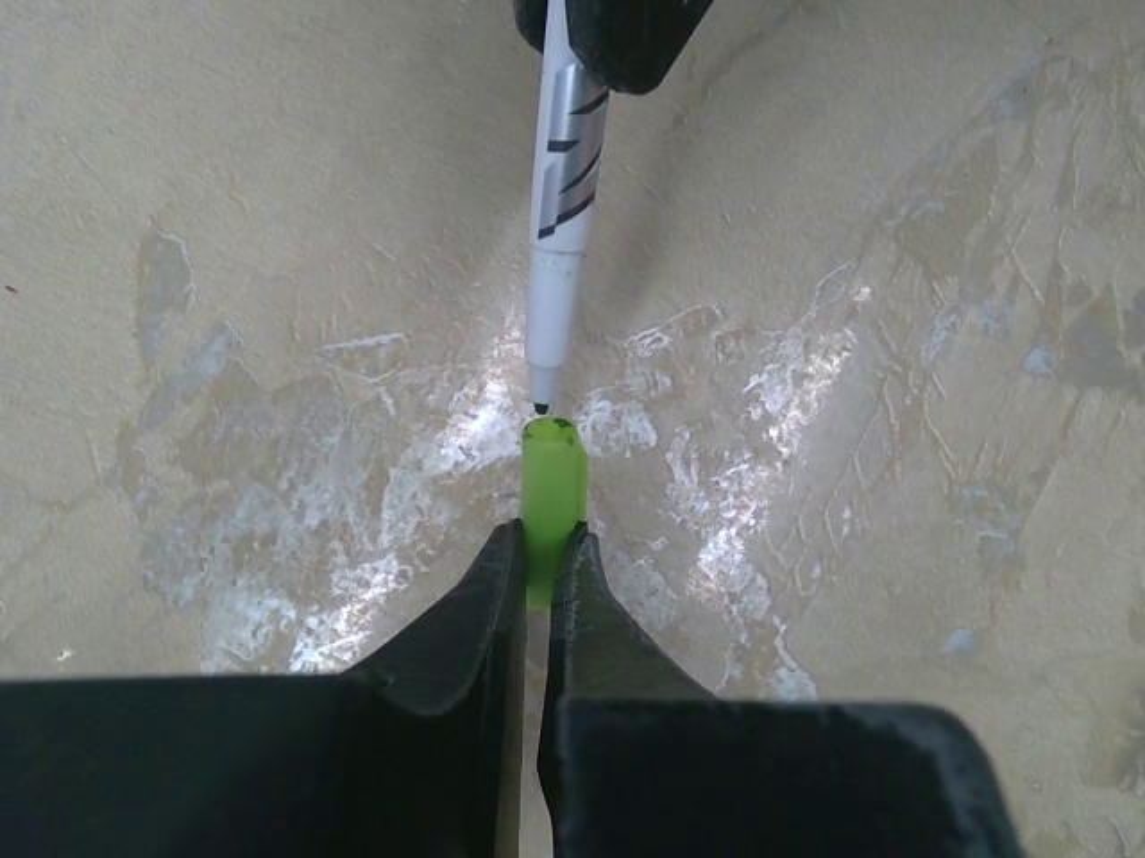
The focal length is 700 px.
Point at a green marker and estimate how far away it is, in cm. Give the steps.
Pixel: (555, 460)
Edges: (520, 513), (585, 515)
Size in pixels = √((585 - 520)² + (515 - 513)²) = 65 px
Real size ≈ 1.3 cm
Distance = focal length × real size / size in pixels = 700 × 1.3 / 65 = 14.0 cm
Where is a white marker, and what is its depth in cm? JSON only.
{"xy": [575, 102], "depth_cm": 9.8}
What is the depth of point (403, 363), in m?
0.17
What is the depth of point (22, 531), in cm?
16.8
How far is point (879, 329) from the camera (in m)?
0.18
